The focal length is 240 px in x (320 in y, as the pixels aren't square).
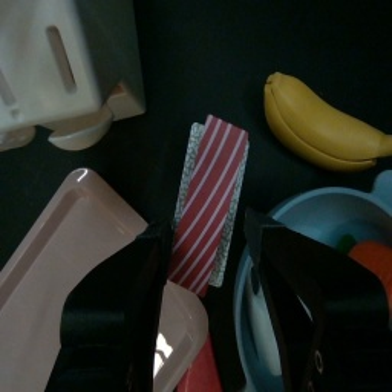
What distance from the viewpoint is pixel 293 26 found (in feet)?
0.62

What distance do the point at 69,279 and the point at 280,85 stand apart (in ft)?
0.63

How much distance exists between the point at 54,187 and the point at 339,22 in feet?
0.81

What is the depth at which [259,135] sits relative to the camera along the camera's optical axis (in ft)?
0.61

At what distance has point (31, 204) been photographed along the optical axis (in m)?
0.20

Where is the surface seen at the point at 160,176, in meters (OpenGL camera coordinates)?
(-0.029, 0.011, -0.191)

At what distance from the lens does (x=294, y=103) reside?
157 millimetres

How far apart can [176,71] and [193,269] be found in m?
0.12

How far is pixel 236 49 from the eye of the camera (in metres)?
0.19

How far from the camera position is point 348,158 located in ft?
0.52

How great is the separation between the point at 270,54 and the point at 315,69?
3.7 cm

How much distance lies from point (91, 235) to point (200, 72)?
13.0 centimetres

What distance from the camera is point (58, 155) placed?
19.5cm

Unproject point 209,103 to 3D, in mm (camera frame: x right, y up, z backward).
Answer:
(9, 54, -190)

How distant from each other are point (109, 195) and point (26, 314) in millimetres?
102

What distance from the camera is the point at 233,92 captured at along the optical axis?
189 mm

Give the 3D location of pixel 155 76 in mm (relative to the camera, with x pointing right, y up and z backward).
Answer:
(-34, 71, -192)

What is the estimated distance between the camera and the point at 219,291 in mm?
190
